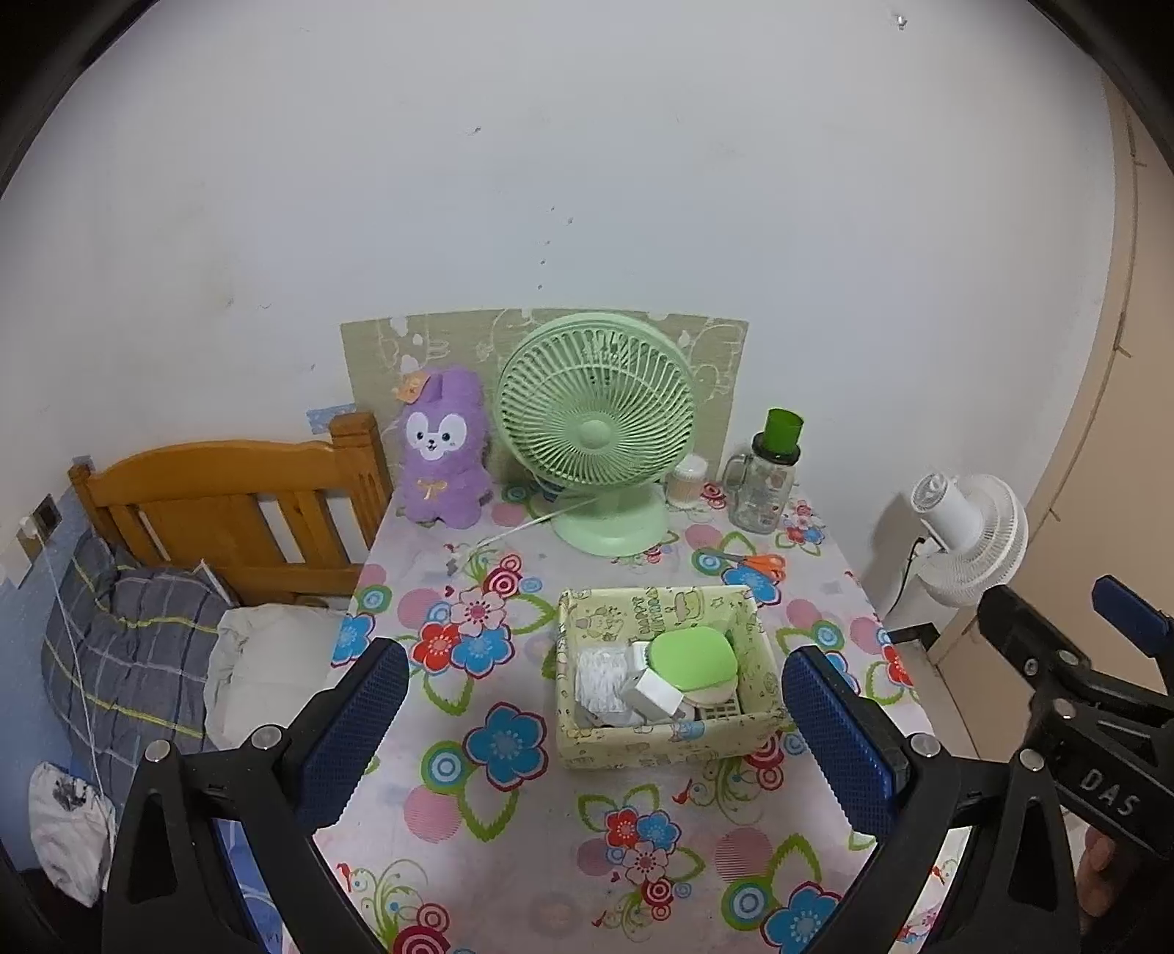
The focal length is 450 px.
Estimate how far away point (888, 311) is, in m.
0.57
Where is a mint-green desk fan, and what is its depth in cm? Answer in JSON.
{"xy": [596, 405], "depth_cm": 42.5}
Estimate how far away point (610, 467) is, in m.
0.48
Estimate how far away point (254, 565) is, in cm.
76.3
